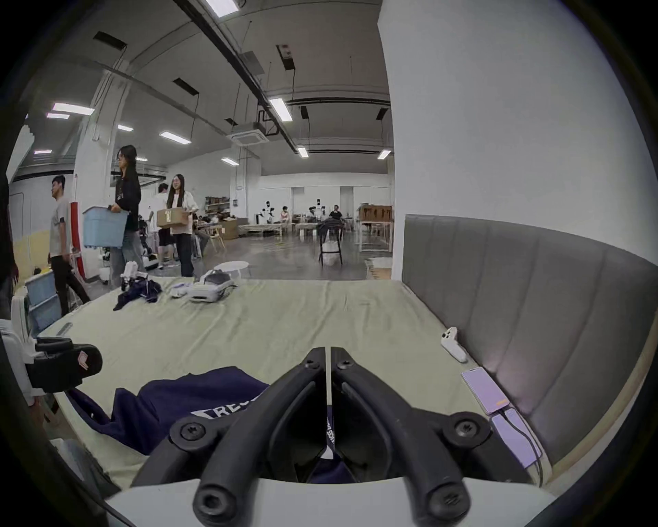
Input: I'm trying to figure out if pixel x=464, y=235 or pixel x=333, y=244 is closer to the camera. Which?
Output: pixel x=464, y=235
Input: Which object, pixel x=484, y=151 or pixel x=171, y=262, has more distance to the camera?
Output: pixel x=171, y=262
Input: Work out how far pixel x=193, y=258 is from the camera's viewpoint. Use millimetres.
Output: 3809 mm
